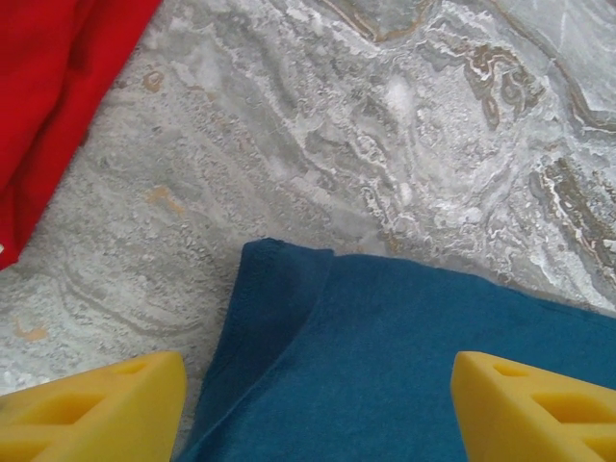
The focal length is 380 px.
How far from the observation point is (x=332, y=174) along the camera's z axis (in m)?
0.168

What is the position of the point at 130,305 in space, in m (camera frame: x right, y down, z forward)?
(-0.066, 0.027, 0.137)

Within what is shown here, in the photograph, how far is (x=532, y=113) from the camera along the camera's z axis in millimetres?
211

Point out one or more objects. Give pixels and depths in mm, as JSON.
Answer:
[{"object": "red garment", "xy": [58, 87], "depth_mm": 120}, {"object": "marbled tabletop", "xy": [385, 143], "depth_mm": 178}]

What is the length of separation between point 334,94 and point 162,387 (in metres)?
0.139

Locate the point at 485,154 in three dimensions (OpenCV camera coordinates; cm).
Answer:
(9.0, -4.0, 19.7)

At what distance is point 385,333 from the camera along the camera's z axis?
0.165m

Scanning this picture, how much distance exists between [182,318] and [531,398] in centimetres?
11.6

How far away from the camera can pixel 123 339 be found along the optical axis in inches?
5.31

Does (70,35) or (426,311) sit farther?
(426,311)

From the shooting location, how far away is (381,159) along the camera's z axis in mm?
177

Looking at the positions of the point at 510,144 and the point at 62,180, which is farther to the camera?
the point at 510,144

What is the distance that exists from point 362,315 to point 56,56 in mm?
144

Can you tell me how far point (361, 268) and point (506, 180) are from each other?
9.8cm

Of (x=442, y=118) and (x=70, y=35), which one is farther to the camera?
(x=442, y=118)

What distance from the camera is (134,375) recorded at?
0.077 metres

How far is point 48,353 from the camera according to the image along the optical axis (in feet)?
0.417

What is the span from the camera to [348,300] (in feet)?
0.532
